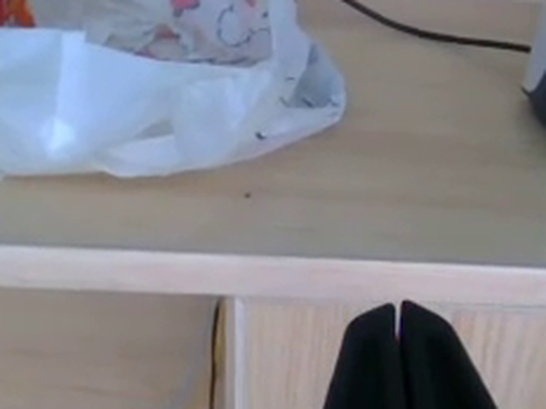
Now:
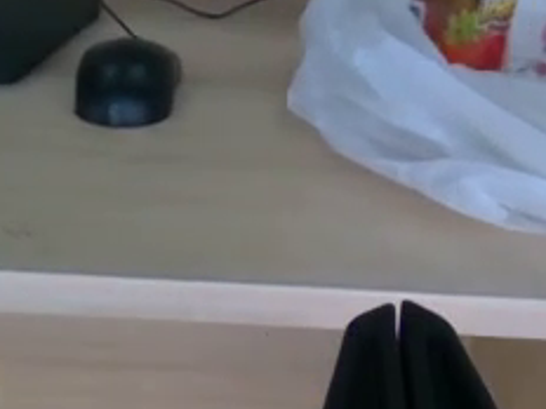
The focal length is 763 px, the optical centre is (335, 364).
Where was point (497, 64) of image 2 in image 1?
[3, 20]
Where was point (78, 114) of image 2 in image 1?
out of view
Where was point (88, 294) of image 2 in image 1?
out of view
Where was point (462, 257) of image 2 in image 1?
out of view
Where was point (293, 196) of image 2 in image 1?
out of view
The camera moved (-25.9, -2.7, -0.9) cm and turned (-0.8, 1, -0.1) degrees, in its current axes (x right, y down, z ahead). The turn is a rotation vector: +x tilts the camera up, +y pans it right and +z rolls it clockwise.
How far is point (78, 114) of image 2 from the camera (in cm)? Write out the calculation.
In image 1: out of view, so can't triangulate
Depth: about 39.0 cm
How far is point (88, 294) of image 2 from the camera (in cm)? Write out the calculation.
In image 1: out of view, so can't triangulate
Depth: about 28.2 cm
